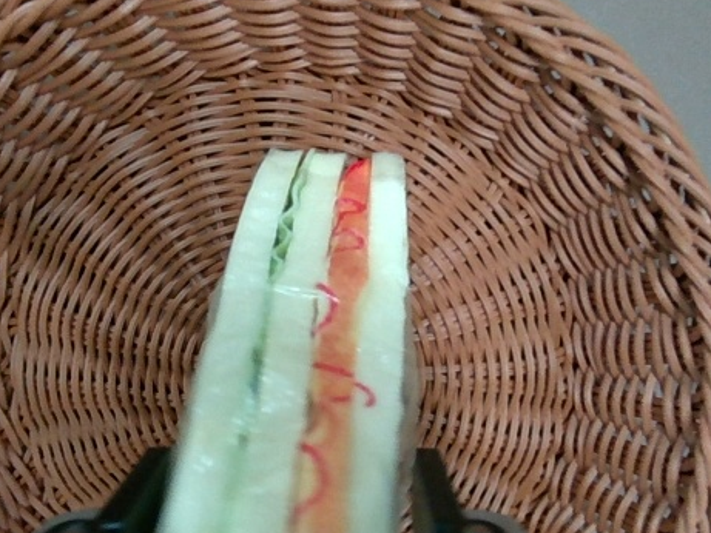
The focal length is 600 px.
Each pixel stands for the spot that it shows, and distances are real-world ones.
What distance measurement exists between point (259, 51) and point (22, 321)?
5.30 inches

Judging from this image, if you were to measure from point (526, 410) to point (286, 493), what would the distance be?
124 millimetres

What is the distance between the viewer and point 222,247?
21.8cm

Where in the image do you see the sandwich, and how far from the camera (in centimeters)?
(309, 396), 13.9 centimeters

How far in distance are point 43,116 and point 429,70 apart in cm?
13.0

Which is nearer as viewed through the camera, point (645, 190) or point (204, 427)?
point (204, 427)

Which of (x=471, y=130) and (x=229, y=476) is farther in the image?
(x=471, y=130)

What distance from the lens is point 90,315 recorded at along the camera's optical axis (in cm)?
22.4

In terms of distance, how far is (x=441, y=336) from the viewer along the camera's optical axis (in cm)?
21.9

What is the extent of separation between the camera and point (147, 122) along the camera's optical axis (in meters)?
0.215

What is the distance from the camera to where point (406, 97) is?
0.214 m

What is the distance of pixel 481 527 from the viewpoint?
113 mm

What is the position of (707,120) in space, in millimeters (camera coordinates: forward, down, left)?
(226, -54, -131)

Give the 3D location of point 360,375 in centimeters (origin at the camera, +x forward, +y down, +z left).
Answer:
(14.4, 2.6, -0.1)

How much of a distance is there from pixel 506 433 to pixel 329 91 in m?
0.143

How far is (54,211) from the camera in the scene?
221 millimetres

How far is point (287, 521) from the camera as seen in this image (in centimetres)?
12.5

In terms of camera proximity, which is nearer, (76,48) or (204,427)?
(204,427)
